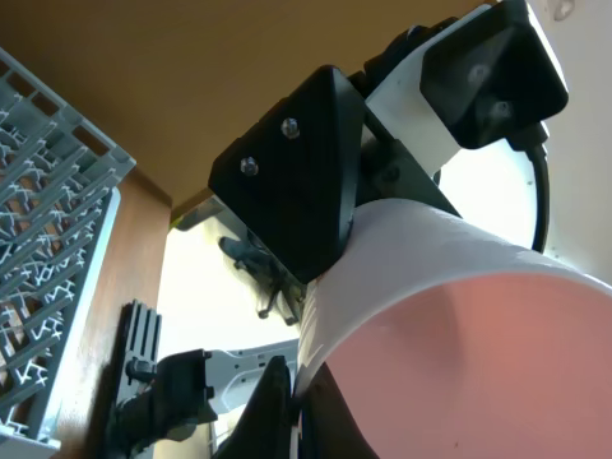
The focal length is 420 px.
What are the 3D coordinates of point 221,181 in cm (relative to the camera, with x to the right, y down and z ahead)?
(-3.2, -1.8, 15.5)

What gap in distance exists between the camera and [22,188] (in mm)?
570

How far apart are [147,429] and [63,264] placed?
0.25 meters

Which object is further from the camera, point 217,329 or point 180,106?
point 217,329

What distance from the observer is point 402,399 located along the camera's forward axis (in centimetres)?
12.7

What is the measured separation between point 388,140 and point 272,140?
5.9cm

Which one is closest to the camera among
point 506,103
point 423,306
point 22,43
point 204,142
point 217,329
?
point 423,306

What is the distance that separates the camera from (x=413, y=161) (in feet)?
0.58

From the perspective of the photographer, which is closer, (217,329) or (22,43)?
(22,43)

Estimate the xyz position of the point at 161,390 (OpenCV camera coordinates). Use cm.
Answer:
(-16.8, 18.7, 47.6)

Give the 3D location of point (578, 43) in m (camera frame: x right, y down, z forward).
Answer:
(1.405, -0.957, 2.133)

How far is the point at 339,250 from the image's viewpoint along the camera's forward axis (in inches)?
4.36

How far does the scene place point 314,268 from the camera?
4.41 inches

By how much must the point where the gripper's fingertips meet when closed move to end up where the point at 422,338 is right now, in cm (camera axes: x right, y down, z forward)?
(4.1, 0.2, 4.3)

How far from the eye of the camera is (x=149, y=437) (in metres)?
0.50

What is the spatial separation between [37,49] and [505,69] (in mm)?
737

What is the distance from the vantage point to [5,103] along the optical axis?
0.60 meters

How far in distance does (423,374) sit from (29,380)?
492mm

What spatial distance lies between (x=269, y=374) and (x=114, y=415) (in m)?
0.55

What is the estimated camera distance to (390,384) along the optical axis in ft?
0.43

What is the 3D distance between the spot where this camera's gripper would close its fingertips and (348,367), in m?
0.04

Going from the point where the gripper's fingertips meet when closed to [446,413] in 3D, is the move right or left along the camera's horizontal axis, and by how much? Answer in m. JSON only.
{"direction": "right", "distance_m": 0.044}

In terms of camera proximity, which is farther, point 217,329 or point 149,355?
point 217,329

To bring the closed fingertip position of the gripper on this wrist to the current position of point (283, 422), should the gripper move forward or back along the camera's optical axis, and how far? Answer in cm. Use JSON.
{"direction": "back", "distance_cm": 2.7}

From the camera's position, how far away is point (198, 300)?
220.9 centimetres

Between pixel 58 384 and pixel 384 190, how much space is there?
479 millimetres

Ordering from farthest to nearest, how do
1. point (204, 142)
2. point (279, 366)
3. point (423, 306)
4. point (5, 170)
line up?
point (204, 142)
point (5, 170)
point (423, 306)
point (279, 366)
